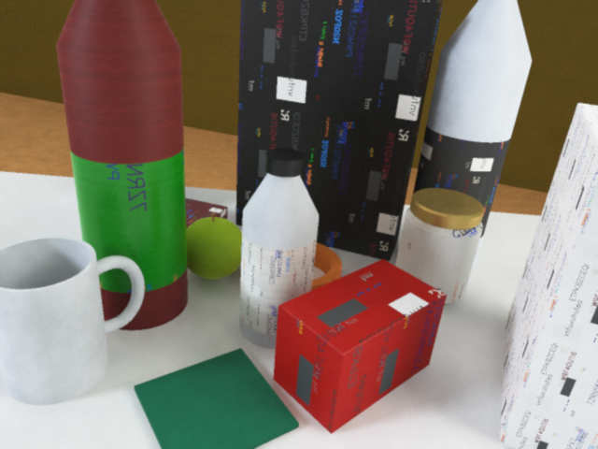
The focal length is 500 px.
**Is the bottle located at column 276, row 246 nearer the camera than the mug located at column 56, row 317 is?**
No

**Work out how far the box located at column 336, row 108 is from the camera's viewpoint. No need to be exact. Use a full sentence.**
From the lens, the box located at column 336, row 108 is about 53 cm away.

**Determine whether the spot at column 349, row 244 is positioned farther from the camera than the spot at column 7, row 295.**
Yes

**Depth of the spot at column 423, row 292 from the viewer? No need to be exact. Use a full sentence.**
In camera coordinates, the spot at column 423, row 292 has a depth of 39 cm.

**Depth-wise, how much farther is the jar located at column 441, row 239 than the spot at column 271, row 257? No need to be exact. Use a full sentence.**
From the viewpoint, the jar located at column 441, row 239 is farther than the spot at column 271, row 257 by approximately 8 cm.

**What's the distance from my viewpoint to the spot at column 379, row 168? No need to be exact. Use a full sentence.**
Relative to the camera, the spot at column 379, row 168 sits at a depth of 54 cm.

